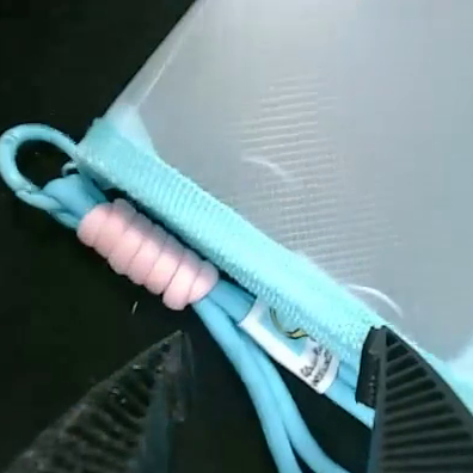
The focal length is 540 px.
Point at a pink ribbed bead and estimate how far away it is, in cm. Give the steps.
Location: (147, 253)
Edge pixels: (88, 213), (201, 297)
Apparent size = √((201 - 88)² + (297 - 213)²) = 141 px
True size ≈ 3.5 cm
Depth = focal length × true size / apparent size = 540 × 3.5 / 141 = 13.4 cm
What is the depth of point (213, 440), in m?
0.151
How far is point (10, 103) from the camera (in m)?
0.140
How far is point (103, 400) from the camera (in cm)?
10.6
